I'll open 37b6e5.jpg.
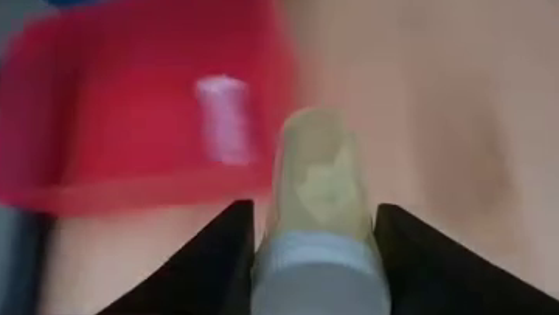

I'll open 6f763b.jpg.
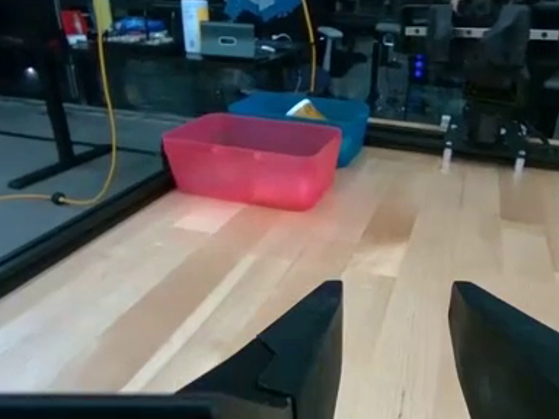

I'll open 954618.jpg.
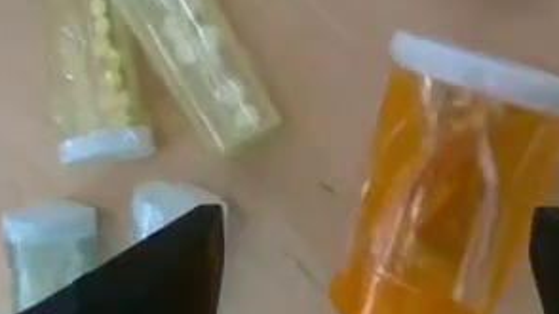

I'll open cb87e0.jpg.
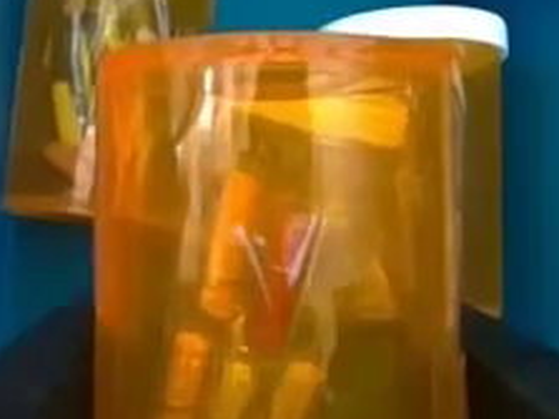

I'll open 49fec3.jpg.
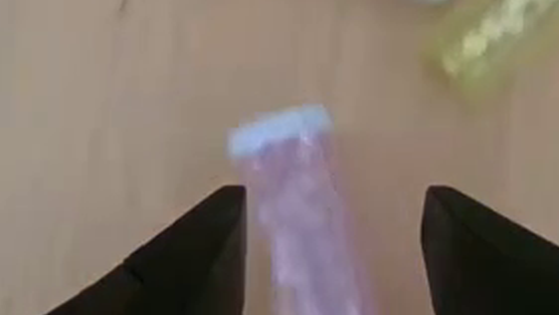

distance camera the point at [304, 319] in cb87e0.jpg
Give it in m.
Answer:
about 0.079 metres
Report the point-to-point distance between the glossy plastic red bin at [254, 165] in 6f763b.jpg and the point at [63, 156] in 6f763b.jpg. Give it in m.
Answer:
about 2.783 metres
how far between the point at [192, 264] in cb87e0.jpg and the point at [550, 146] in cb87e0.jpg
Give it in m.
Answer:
about 0.127 metres
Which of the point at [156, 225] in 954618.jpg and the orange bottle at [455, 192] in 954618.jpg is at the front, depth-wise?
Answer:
the orange bottle at [455, 192] in 954618.jpg
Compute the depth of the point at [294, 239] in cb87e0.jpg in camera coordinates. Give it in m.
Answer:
about 0.080 metres
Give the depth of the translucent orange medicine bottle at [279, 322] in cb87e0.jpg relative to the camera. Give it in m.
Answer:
about 0.079 metres
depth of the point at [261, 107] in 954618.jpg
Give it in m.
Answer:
about 0.179 metres
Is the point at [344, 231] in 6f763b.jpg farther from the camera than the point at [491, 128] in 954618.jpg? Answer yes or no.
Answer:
yes
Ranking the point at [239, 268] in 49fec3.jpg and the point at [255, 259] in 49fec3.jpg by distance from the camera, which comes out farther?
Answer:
the point at [255, 259] in 49fec3.jpg
